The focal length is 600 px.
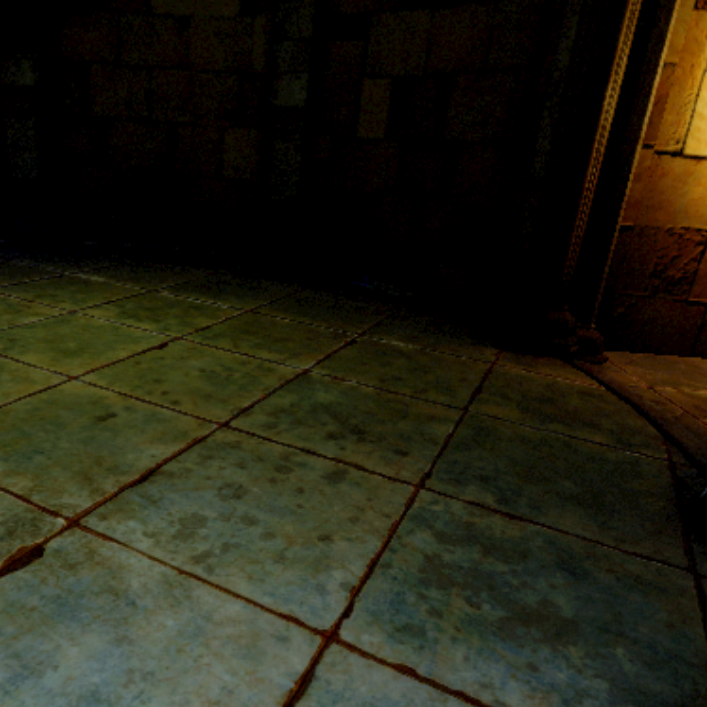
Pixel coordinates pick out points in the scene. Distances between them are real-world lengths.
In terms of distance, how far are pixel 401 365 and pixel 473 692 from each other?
2.96 m

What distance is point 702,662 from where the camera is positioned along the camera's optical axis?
216 centimetres

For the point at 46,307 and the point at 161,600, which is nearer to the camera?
the point at 161,600

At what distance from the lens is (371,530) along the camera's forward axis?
8.43 feet

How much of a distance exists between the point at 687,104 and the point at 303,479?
15.2 feet

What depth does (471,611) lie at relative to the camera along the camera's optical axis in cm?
220

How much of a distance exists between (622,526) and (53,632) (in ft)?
7.92

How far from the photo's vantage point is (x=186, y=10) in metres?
7.30

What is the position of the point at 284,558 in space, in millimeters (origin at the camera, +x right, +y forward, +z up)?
(-278, 2296, -790)

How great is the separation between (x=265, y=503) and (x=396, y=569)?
639mm

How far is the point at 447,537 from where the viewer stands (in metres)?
2.61

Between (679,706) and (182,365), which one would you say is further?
(182,365)

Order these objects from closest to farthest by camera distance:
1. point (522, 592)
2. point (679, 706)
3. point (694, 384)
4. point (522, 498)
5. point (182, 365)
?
point (679, 706) < point (522, 592) < point (522, 498) < point (182, 365) < point (694, 384)

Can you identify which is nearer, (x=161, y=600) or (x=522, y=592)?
(x=161, y=600)

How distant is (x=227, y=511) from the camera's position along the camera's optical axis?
2.53 metres

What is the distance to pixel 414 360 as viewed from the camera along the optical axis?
15.9ft

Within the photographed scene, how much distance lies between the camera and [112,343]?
4.34 metres

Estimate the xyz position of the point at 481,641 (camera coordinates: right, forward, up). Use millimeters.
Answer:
(403, 2066, -955)

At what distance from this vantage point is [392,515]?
2704mm

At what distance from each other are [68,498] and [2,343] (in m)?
2.20

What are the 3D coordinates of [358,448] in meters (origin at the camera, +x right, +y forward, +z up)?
(0.00, 3.26, -0.51)

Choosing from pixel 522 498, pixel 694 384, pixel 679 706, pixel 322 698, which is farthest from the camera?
pixel 694 384

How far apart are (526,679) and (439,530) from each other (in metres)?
0.76
